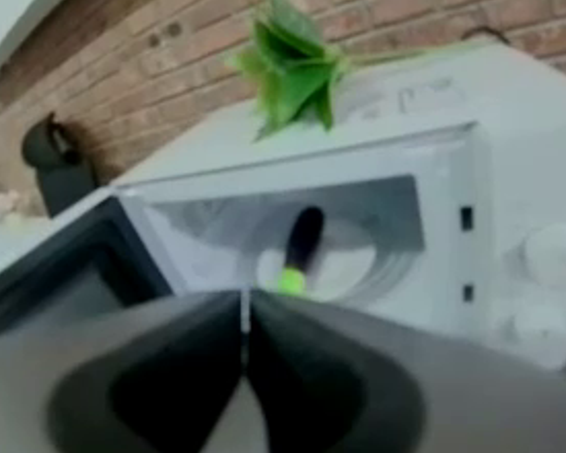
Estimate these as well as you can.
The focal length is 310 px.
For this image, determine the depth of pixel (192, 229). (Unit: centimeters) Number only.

42.1

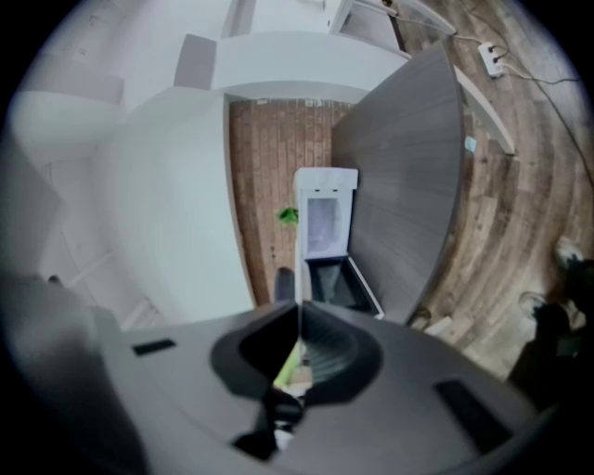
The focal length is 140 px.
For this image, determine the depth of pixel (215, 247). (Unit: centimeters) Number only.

88.2

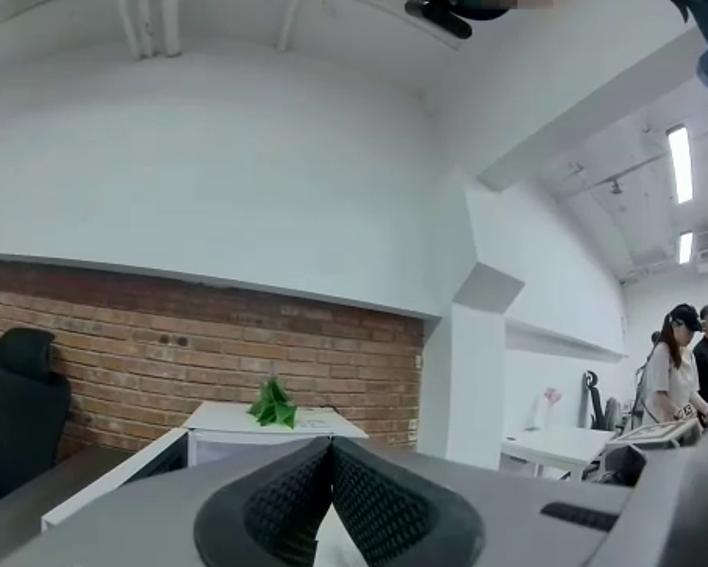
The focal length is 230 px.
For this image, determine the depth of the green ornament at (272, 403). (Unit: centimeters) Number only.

50.6

